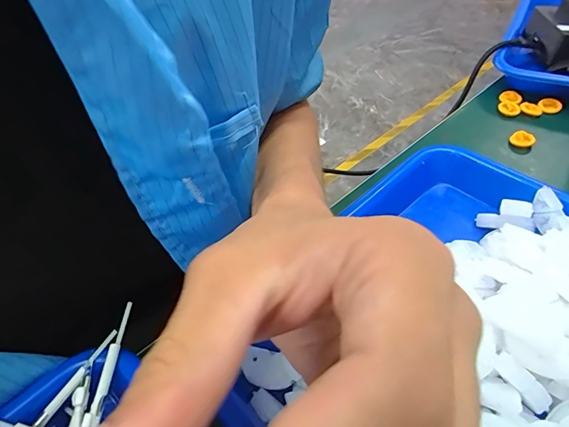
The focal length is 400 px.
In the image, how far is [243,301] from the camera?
100 mm

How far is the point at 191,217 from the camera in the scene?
8.23 inches

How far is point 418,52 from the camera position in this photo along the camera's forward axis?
72.83 inches

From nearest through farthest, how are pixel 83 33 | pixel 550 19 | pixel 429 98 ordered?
1. pixel 83 33
2. pixel 550 19
3. pixel 429 98

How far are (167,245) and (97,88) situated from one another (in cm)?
10.5

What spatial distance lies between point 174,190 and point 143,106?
5.0 centimetres

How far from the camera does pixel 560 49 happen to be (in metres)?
0.39

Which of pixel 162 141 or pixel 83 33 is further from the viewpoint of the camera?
pixel 162 141

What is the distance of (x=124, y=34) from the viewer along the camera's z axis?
0.12m

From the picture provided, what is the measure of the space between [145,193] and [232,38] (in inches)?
3.17

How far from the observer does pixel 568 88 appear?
14.21 inches

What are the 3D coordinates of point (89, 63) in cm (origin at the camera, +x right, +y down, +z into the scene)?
(-6.2, -4.7, 13.0)

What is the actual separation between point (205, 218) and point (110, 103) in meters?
0.09

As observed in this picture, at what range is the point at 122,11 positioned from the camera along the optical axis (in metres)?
0.12

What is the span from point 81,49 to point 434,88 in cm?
163.4

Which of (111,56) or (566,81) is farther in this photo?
(566,81)

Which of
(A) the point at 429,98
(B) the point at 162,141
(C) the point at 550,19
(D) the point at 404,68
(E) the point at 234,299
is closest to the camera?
(E) the point at 234,299

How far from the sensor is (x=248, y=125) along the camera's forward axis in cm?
21.4

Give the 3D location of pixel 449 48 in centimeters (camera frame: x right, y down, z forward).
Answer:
(76.7, -76.3, 183.2)

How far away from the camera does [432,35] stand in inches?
75.02

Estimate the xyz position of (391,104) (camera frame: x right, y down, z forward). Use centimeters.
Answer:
(42.8, -43.4, 158.5)

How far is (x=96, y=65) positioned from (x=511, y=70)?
38.4 cm

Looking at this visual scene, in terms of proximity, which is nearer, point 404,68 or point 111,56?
point 111,56
